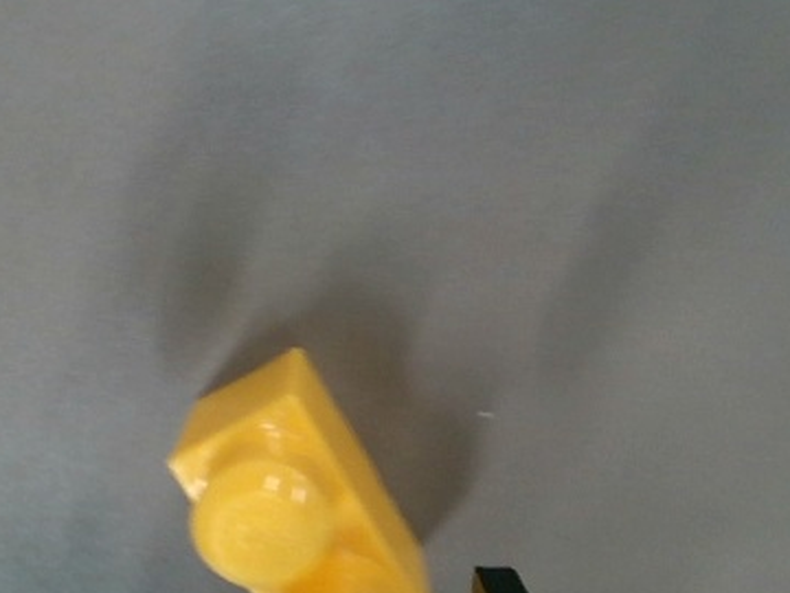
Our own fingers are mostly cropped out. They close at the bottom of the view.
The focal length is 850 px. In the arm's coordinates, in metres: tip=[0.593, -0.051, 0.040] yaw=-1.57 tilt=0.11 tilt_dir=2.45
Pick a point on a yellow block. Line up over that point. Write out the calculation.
Yellow block: pixel (303, 556)
Spot straight below the gripper: (225, 588)
Offset right in the picture: about 0.015 m
Offset up in the picture: about 0.007 m
Picture right, in the arm's axes = (cos(yaw), sin(yaw)) = (cos(-1.57), sin(-1.57)) = (0.001, -1.000)
Picture up, in the arm's axes = (-sin(yaw), cos(yaw)) = (1.000, 0.001)
Move = offset right * picture right + offset up * picture up = 0.015 * (0.001, -1.000) + 0.007 * (1.000, 0.001) = (0.007, -0.015) m
Target = tip + move = (0.593, -0.051) + (0.007, -0.015) = (0.600, -0.066) m
Distance to move = sqrt(0.007^2 + (-0.015)^2) = 0.017 m
Lined up already (within 0.02 m)? 0.017 < 0.02, so yes
